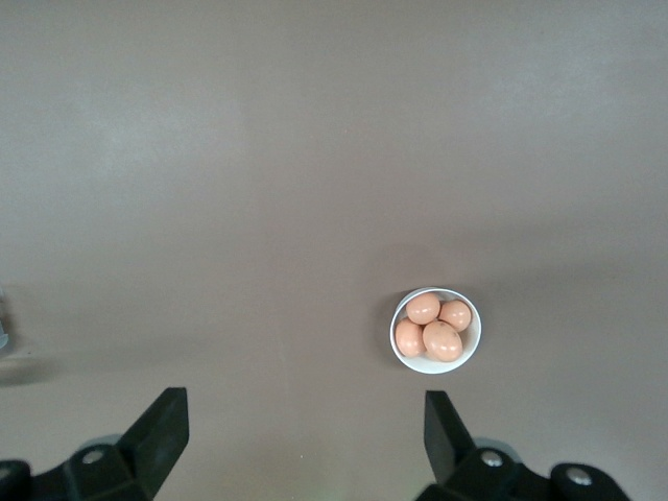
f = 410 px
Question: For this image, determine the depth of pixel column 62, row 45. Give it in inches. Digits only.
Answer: 19.3

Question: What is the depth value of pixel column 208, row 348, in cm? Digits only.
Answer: 57.8

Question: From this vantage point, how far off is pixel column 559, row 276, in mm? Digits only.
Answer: 554

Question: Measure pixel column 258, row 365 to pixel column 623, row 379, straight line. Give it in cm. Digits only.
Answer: 53.6

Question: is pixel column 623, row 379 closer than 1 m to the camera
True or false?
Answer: true

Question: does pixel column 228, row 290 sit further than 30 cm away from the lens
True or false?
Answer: true

